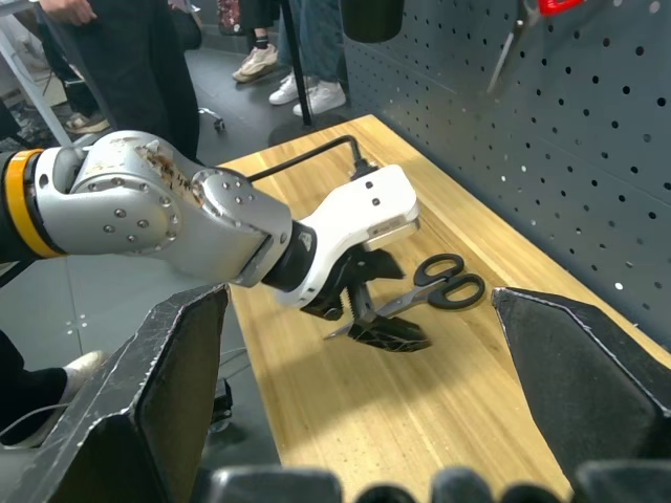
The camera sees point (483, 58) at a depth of 391 mm.
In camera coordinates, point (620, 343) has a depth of 70 mm.
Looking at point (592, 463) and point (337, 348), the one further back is point (337, 348).
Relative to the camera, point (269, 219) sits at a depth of 267 mm.
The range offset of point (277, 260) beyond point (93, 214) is 60 mm.
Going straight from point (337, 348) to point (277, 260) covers 117 mm.
